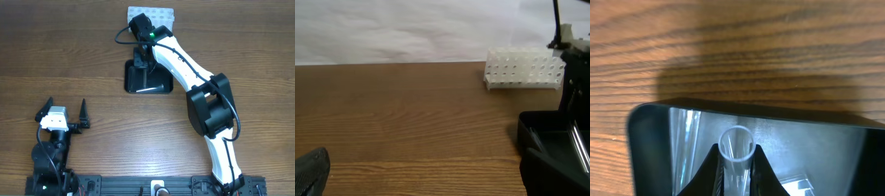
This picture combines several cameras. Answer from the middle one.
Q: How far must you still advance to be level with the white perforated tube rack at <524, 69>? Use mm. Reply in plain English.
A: Around 368 mm forward.
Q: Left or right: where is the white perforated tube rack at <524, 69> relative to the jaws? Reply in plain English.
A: Going by the photo, right.
